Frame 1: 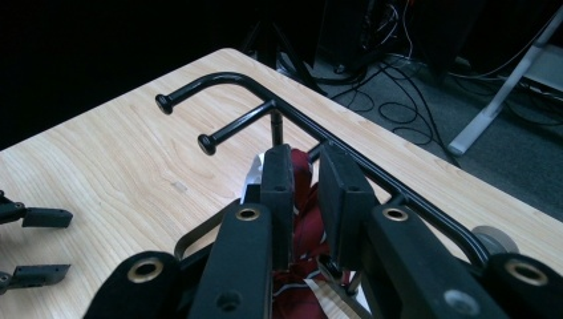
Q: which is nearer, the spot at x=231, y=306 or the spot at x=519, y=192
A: The spot at x=231, y=306.
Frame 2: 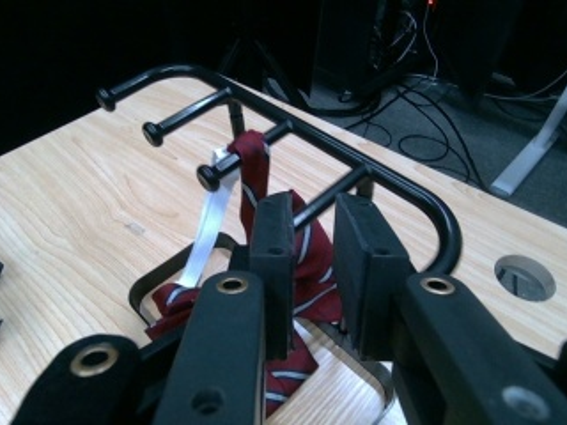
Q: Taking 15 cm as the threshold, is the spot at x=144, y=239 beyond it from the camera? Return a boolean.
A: True
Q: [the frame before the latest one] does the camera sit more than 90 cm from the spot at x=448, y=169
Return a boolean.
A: False
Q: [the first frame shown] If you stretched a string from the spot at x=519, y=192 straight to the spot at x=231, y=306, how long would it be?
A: 147.0 cm.
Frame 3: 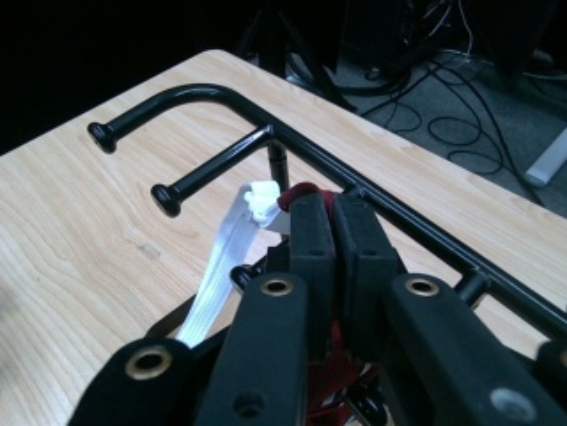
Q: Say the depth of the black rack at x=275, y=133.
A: 14.5 cm.
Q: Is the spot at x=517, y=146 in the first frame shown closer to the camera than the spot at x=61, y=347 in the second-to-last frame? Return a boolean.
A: False
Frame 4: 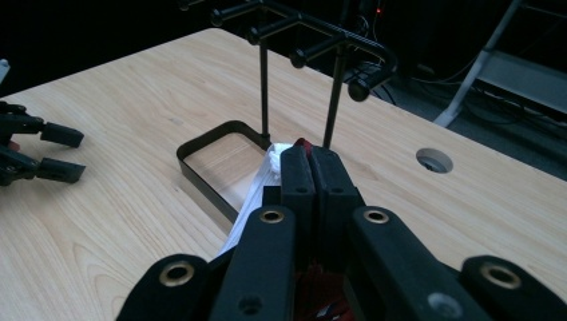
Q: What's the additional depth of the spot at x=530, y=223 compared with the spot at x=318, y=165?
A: 23.9 cm.
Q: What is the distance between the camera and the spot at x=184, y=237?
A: 29.5 cm.
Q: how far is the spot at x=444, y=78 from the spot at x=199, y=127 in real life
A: 185.6 cm.
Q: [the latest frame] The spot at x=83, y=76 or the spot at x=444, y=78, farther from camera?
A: The spot at x=444, y=78.
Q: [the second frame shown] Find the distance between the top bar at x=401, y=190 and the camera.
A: 14.9 cm.
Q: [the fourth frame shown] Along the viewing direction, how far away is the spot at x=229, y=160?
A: 36.3 cm.
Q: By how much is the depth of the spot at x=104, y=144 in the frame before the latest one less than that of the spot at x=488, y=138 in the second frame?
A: 138.4 cm.
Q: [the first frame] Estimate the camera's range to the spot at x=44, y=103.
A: 83.8 cm.
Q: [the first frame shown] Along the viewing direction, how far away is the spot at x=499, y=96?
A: 131.2 cm.
